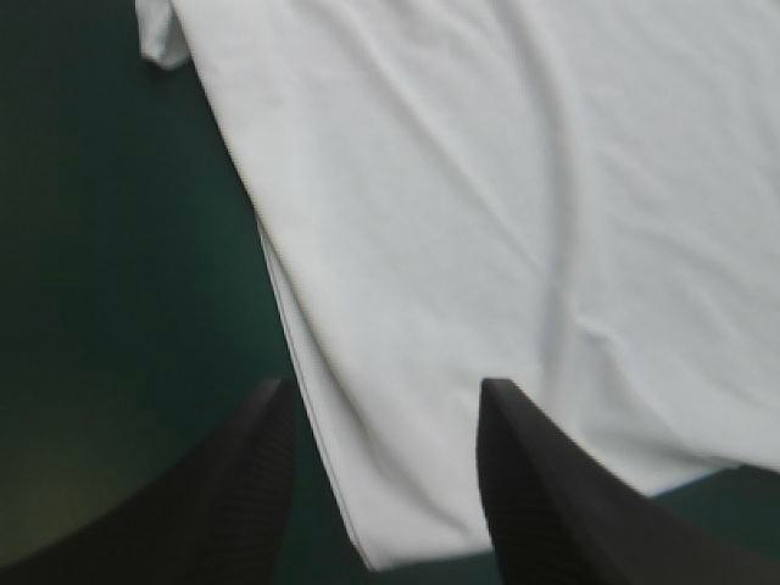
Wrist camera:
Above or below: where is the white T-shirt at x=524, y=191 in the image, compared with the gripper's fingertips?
above

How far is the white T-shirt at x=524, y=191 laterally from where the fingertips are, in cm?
right: 7.0

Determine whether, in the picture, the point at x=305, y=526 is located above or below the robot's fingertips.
below

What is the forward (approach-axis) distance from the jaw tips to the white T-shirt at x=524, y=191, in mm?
195

